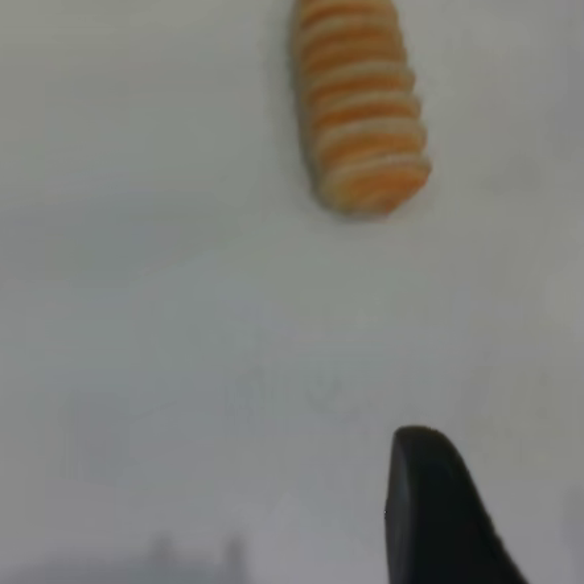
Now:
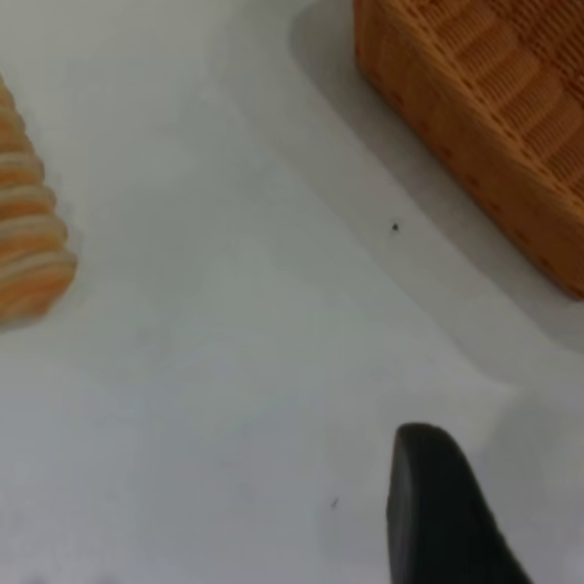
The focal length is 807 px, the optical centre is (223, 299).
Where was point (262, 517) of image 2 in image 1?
[569, 448]
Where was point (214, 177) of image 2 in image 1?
[575, 116]
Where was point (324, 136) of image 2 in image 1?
out of view
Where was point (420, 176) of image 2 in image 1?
out of view
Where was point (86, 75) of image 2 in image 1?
[463, 5]
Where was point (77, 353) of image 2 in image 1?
[412, 256]
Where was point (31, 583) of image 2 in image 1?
[341, 443]
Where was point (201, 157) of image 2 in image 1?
[565, 95]
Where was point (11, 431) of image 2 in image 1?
[343, 310]
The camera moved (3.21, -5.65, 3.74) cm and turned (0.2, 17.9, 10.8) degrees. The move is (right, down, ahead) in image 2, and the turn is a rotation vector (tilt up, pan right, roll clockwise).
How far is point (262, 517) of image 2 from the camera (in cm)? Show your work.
Same point in image 1: (569, 448)
Lens distortion: small
Without the rotation = (569, 448) rotated by (-0.2, -17.9, -10.8) degrees = (319, 399)
Shift in y = 399 - 517 = -118 px
Pixels from centre = 399 - 299 = 100 px
Depth = (focal length · move down - pixels from centre · move ahead) / shift = (807 · (-5.65) - 100 · 3.74) / (-118) = (-4559.55 - 374) / (-118) = -4933.55 / (-118) = 41.8 cm
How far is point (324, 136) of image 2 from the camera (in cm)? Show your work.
Same point in image 1: out of view, so can't triangulate
Estimated depth ≈ 52.2 cm
